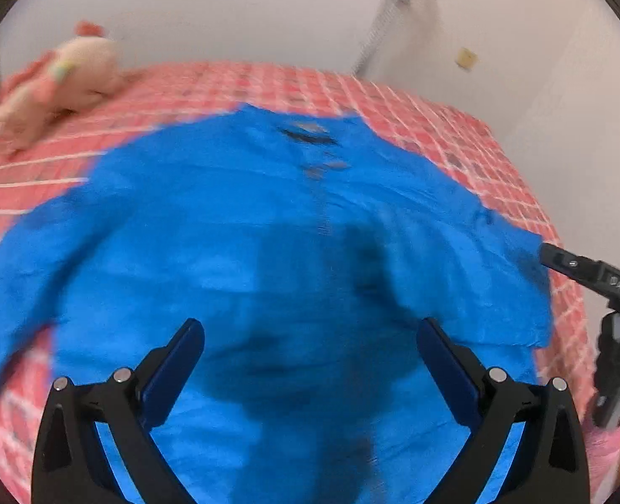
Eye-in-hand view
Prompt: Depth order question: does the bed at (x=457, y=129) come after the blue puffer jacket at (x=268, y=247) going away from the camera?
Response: yes

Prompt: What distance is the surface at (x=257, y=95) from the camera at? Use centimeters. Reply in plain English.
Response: In this image, the depth of the surface at (x=257, y=95) is roughly 37.3 cm.

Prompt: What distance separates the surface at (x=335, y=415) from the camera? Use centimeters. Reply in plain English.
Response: As far as I can tell, the surface at (x=335, y=415) is 14.0 cm from the camera.

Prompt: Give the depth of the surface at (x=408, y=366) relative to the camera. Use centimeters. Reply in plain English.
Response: Looking through the camera, the surface at (x=408, y=366) is about 16.7 cm away.

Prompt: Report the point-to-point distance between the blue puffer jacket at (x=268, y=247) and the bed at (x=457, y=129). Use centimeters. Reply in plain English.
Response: Going straight from the blue puffer jacket at (x=268, y=247) to the bed at (x=457, y=129) covers 59.0 cm.

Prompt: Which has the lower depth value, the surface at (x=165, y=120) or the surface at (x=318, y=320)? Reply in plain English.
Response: Of the surface at (x=165, y=120) and the surface at (x=318, y=320), nearest the camera position is the surface at (x=318, y=320).

